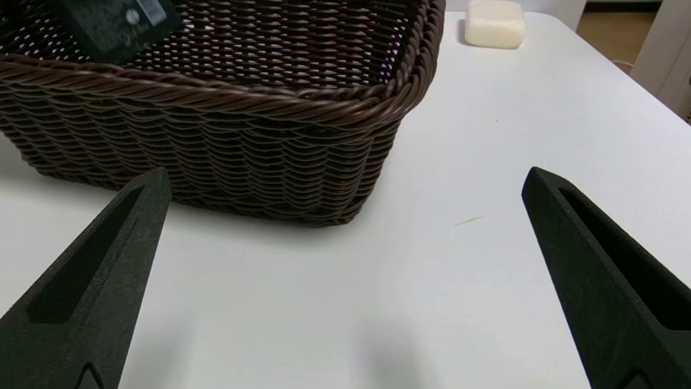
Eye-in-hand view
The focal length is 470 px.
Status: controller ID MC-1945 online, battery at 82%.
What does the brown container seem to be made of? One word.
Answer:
Wicker
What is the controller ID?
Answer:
The controller ID is MC-1945.
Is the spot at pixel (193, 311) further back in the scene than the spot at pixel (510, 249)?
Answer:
No.
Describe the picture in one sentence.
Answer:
A dark brown woven basket with a dark package inside stands on a white surface between two black gripper fingers, with a whitish block farther back.
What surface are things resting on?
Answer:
They are on a smooth white tabletop.
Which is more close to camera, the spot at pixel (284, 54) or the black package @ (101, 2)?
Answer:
The black package @ (101, 2).
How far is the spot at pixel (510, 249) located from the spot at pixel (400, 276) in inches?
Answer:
3.1in.
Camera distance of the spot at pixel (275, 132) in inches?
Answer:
9.6in.
